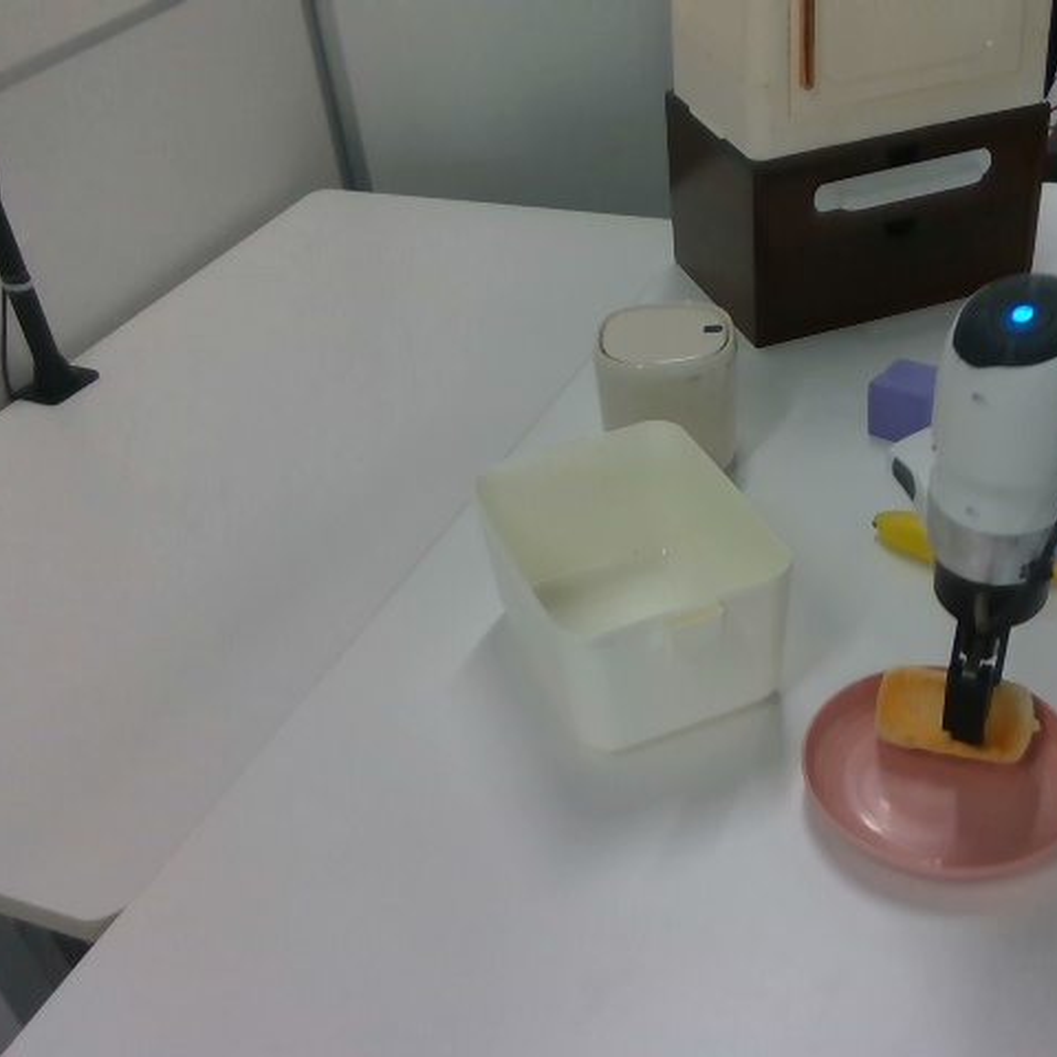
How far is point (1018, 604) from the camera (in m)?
0.84
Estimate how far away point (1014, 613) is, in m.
0.85
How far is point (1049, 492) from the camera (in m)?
0.77
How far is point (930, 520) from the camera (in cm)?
82.8
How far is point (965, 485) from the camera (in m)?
0.77
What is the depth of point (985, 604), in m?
0.84
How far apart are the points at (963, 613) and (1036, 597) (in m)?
0.05
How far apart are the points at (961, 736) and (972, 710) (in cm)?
6.4
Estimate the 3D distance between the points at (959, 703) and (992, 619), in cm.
6.2
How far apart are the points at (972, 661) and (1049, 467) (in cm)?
17.4
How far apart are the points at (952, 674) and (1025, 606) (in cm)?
6.4
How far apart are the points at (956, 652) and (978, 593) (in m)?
0.07
